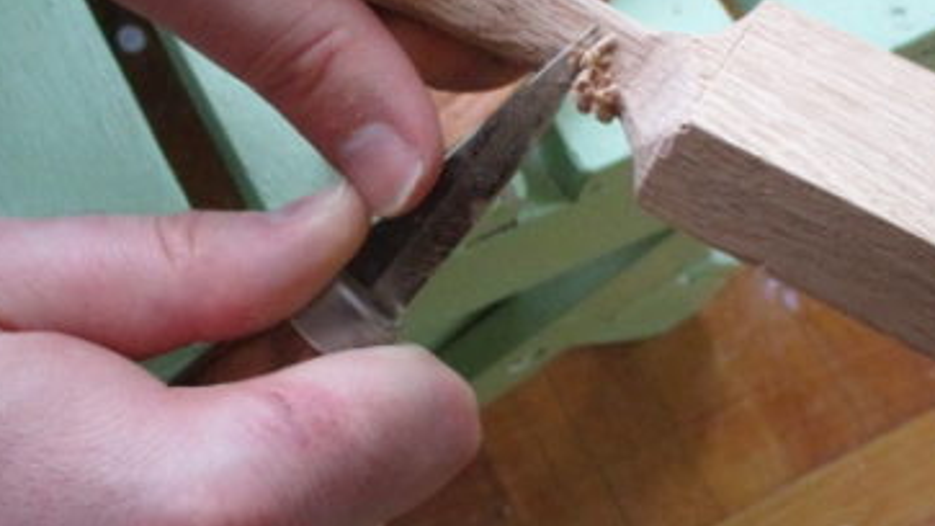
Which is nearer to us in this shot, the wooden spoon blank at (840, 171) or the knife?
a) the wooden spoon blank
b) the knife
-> a) the wooden spoon blank
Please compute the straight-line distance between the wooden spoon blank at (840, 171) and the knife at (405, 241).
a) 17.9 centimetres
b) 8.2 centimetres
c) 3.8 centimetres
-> b) 8.2 centimetres
